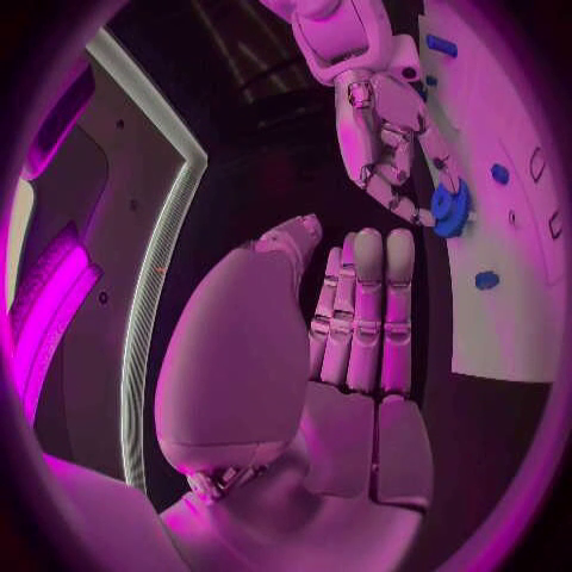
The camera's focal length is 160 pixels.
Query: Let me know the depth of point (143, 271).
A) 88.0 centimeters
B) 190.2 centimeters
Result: A)
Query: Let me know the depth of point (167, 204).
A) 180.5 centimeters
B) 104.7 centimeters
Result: B)
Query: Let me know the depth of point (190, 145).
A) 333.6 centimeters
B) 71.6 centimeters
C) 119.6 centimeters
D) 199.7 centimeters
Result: C)
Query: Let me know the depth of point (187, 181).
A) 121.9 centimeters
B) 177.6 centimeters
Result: A)
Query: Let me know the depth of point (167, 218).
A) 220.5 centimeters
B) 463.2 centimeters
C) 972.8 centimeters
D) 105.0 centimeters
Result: D)
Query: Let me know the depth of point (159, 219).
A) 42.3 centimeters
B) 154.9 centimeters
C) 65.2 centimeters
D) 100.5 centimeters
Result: D)
